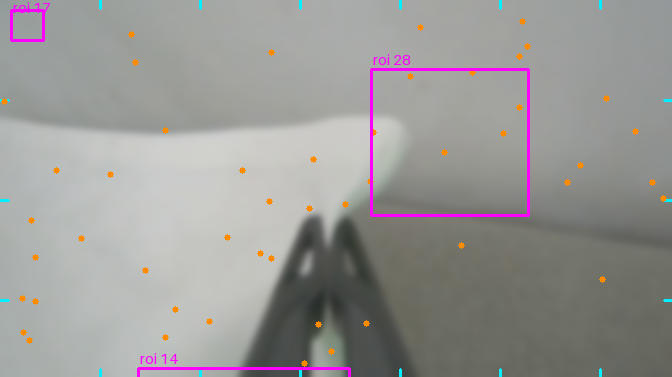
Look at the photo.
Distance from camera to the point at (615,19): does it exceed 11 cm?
Yes
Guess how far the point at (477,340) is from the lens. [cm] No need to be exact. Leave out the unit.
24
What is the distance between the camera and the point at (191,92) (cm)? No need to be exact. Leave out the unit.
37
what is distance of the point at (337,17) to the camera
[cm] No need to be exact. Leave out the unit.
27
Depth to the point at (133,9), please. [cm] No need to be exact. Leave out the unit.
31
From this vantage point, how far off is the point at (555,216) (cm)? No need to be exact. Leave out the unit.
41
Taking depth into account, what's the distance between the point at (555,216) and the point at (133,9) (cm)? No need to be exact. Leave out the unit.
46
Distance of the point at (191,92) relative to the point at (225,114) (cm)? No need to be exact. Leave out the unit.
4
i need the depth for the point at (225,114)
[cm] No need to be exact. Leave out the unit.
39
